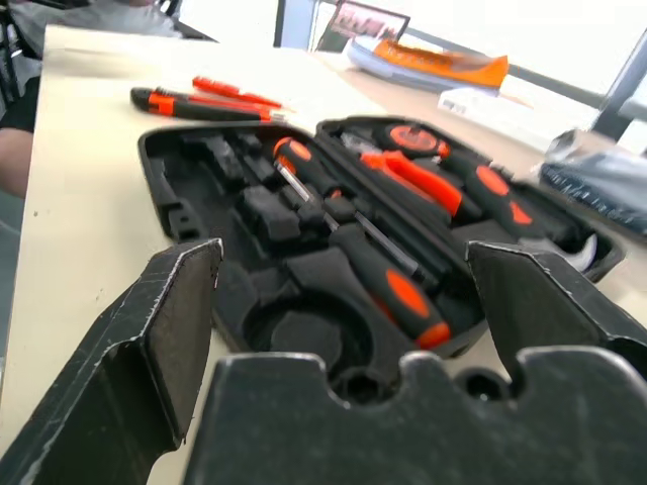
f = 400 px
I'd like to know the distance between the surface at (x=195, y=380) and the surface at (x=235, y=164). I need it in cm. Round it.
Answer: Around 23 centimetres.
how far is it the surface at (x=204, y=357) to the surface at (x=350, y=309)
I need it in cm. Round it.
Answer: Around 11 centimetres.
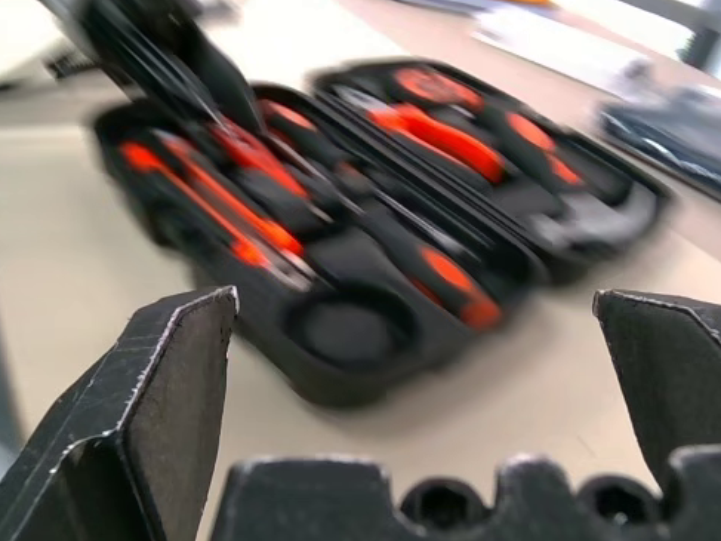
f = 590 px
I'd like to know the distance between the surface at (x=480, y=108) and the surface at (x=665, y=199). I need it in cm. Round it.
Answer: Around 14 centimetres.
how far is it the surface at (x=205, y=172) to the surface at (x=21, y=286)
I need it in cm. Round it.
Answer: Around 10 centimetres.
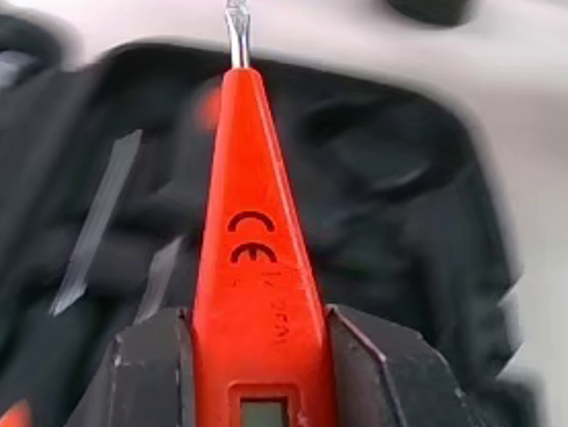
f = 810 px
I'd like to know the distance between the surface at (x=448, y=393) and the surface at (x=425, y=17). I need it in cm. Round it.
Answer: Around 37 centimetres.
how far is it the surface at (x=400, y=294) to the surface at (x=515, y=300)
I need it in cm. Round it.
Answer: Around 5 centimetres.
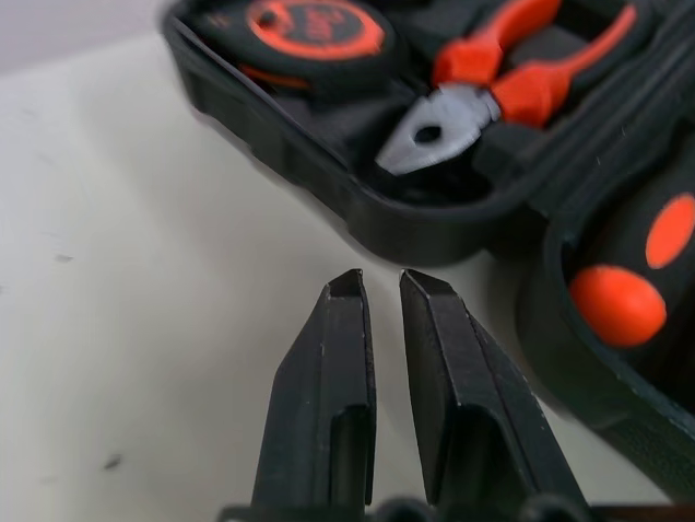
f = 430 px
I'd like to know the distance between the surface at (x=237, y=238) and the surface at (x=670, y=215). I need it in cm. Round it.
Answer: Around 12 centimetres.
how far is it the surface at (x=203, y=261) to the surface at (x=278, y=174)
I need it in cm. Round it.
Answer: Around 4 centimetres.
